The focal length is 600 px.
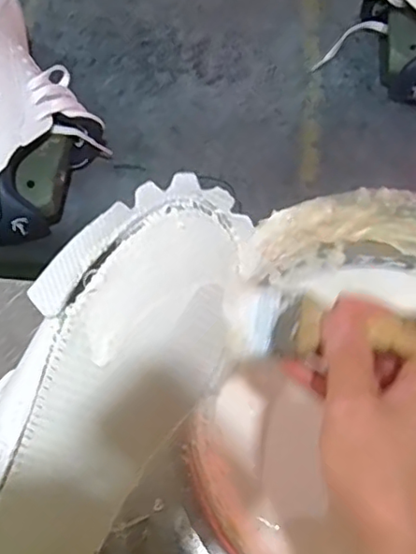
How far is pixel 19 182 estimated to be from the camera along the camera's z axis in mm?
556

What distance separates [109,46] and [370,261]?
39.3 cm

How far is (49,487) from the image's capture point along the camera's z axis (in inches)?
10.73

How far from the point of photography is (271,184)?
0.628 meters

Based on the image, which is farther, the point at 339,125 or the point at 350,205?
the point at 339,125

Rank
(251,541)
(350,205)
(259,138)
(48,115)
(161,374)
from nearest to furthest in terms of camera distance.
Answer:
(161,374) < (251,541) < (350,205) < (48,115) < (259,138)

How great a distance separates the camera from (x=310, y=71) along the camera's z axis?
685 mm

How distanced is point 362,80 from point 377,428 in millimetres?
532

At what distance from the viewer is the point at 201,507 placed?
386 mm

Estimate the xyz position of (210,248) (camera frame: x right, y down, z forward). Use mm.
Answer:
(1, -15, 316)

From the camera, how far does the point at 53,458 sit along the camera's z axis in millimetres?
271

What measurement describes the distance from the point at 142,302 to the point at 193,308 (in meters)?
0.031

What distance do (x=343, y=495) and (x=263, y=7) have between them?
2.054ft

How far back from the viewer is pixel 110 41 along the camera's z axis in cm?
69.9

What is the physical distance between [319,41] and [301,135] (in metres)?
0.130

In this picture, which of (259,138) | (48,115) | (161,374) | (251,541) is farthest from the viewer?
(259,138)

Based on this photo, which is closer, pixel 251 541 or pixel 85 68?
pixel 251 541

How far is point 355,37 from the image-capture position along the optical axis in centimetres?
70.7

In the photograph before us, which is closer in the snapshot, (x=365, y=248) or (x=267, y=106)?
(x=365, y=248)

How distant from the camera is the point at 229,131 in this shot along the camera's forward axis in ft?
2.147

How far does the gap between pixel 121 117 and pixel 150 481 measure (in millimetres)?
389

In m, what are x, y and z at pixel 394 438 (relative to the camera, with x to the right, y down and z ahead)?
(0.076, 0.066, 0.239)

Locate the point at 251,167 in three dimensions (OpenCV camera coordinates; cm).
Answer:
(4.5, -11.3, 63.7)
